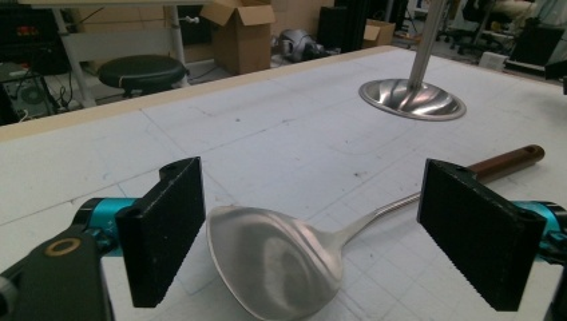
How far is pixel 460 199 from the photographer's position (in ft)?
0.268

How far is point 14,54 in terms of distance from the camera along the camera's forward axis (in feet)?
6.128

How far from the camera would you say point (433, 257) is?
19.3 cm

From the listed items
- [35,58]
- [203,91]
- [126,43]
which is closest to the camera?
[203,91]

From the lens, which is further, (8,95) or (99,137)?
(8,95)

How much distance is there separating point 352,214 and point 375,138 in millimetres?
129

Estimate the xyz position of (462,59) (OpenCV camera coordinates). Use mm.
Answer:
(1911, -1082, 3086)

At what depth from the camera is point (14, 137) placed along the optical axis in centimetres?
28.9

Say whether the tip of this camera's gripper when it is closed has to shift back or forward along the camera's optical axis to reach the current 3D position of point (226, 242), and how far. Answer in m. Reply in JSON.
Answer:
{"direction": "forward", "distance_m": 0.051}

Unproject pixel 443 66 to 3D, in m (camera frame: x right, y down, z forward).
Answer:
(0.324, -0.192, 0.586)

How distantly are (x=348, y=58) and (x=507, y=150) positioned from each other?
37.4 cm

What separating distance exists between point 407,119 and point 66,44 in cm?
176.8

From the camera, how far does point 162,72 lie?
106.2cm

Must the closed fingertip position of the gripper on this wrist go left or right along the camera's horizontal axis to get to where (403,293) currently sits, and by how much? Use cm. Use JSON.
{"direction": "right", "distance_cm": 6.1}

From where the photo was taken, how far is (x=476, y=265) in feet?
0.249

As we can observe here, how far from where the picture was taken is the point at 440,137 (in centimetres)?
33.4

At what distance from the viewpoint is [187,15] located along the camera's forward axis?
217.5 cm

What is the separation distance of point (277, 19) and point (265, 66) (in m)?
0.790

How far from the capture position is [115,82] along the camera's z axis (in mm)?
1016

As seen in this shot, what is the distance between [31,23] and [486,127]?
254.1 cm

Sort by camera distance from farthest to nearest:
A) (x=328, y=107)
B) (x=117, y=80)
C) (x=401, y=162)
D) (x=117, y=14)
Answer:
(x=117, y=14), (x=117, y=80), (x=328, y=107), (x=401, y=162)

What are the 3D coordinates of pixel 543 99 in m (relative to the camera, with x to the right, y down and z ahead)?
(0.411, -0.096, 0.455)

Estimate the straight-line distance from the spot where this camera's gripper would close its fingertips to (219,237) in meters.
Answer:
0.078

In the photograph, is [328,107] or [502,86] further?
[502,86]

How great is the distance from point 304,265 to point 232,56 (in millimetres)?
2267

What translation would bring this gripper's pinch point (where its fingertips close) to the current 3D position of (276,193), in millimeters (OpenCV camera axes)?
(-16, 19, 124)

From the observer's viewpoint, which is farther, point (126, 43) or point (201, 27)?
point (201, 27)
